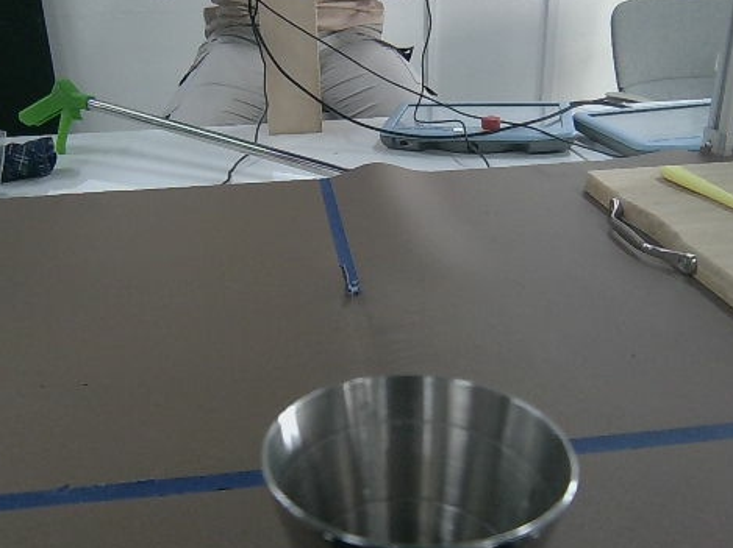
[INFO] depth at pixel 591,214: 563 millimetres
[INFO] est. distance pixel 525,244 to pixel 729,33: 314 millimetres
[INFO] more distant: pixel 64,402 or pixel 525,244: pixel 525,244
